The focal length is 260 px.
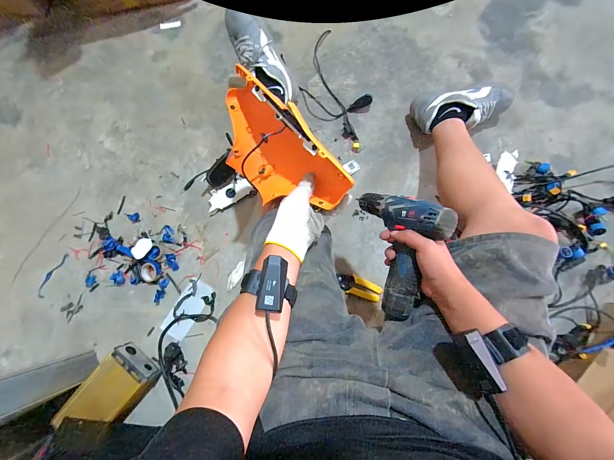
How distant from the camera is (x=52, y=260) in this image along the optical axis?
2.446ft

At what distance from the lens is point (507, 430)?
318mm

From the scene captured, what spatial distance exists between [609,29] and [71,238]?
1680 mm

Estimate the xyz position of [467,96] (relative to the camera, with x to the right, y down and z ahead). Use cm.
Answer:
(42.6, -35.5, 69.8)

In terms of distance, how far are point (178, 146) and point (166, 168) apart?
0.08m

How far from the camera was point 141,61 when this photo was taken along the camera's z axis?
2.641 feet

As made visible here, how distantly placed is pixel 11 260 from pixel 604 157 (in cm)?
175.6

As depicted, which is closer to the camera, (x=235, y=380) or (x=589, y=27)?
(x=235, y=380)

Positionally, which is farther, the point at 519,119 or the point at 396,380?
the point at 519,119

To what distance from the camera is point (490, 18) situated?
32.83 inches

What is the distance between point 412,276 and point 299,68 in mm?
754

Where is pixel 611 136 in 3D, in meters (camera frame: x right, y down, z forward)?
(0.888, -0.273, 0.767)

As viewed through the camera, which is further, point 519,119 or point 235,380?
point 519,119

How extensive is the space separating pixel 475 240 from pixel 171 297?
738 mm

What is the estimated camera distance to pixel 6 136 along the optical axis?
0.79m

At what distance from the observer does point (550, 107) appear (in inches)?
29.81

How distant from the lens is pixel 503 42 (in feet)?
2.71

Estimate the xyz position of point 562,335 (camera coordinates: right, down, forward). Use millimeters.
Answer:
(664, 275, 685)

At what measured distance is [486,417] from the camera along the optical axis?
32.6 cm

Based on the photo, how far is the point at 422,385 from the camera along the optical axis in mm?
332

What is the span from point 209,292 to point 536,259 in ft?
2.34
